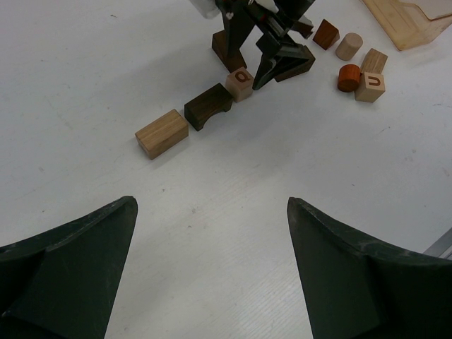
Question: Answer left or right: which side of the hand is the tan block at pixel [168, 130] on in the photo?
Answer: left

Question: Using the wrist camera's axes, express the position of the tan block at pixel [168, 130] relative to the dark brown block at pixel [215, 100] as left/right, up/down and forward/back distances. Report lengths in centimeters. Positive means right and down and forward.
Answer: (-5.7, 4.2, -2.3)

